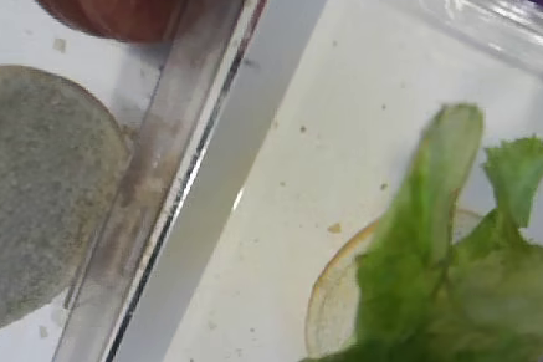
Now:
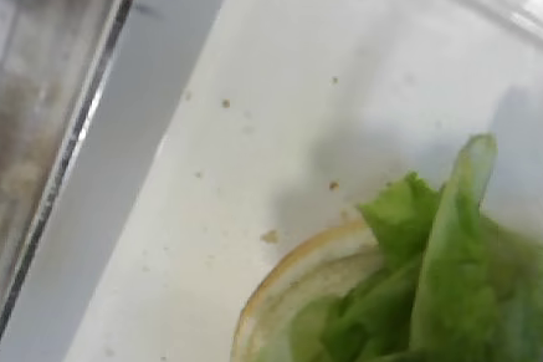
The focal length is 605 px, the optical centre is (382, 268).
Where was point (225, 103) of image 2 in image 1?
[303, 129]
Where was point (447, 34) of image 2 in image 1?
[467, 68]
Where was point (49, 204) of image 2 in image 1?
[176, 205]
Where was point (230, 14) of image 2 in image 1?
[307, 63]
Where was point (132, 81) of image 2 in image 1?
[238, 113]
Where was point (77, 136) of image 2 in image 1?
[200, 153]
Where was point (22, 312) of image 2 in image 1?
[152, 289]
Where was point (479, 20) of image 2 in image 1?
[490, 57]
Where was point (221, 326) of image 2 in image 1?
[298, 302]
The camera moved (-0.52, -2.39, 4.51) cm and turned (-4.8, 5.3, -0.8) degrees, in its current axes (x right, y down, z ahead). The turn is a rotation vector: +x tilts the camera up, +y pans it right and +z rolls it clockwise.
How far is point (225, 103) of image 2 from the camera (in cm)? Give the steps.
Match in image 1: (303, 129)
Lens distortion: small
Without the rotation = (303, 129) rotated by (4.8, -5.3, 0.8) degrees = (245, 70)
Shift in y = 70 - 103 = -33 px
Pixels from centre = 70 - 268 = -198 px
Depth = (focal length * move down - pixels from centre * move ahead) / shift = (605 * (-2.39) - (-198) * 4.51) / (-33) = (-1445.95 - (-892.98)) / (-33) = -552.97 / (-33) = 16.8 cm
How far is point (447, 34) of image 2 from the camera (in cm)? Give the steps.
Match in image 1: (467, 68)
Lens distortion: small
Without the rotation = (467, 68) rotated by (4.8, -5.3, 0.8) degrees = (415, 13)
Shift in x = 415 - 447 = -32 px
Pixels from centre = 415 - 382 = 33 px
Depth = (focal length * move right - pixels from centre * move ahead) / shift = (605 * (-0.52) - 33 * 4.51) / (-32) = (-314.6 - 148.83) / (-32) = -463.43 / (-32) = 14.5 cm
